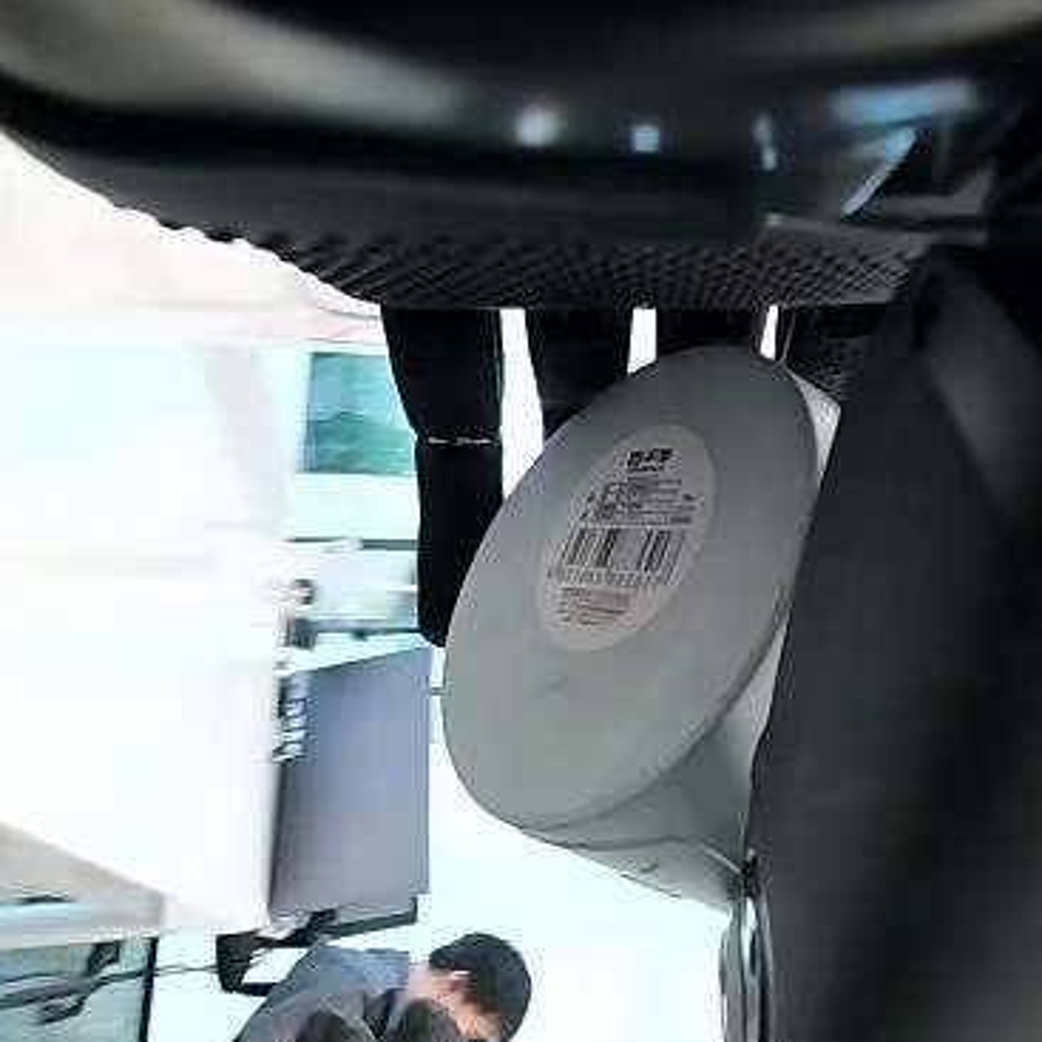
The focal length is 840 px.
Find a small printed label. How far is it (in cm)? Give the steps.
Location: (620, 549)
Opposite edges: (568, 650), (685, 429)
Apparent span = sqrt((685 - 568)^2 + (650 - 429)^2) = 250 px
Actual span: about 3.1 cm
Depth = focal length * actual span / apparent span = 840 * 3.1 / 250 = 10.4 cm
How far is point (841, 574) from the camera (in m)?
0.057
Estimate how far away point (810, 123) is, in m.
0.046
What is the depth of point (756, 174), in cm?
5.0
